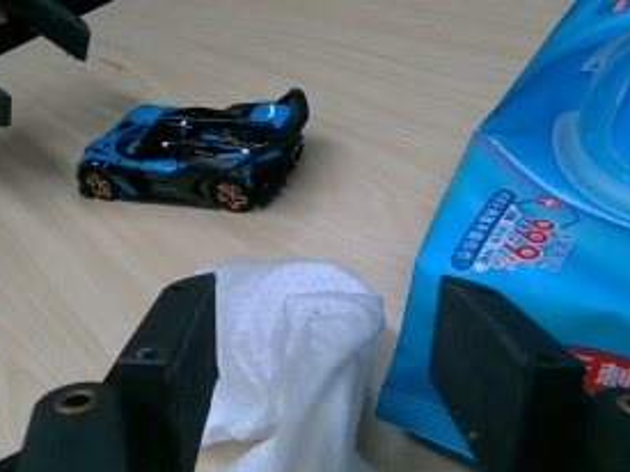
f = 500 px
Let me know the length of the car. Answer in cm.
=> 13.1
How far into the scene is the car, counting from the camera (cm)?
=> 26.6
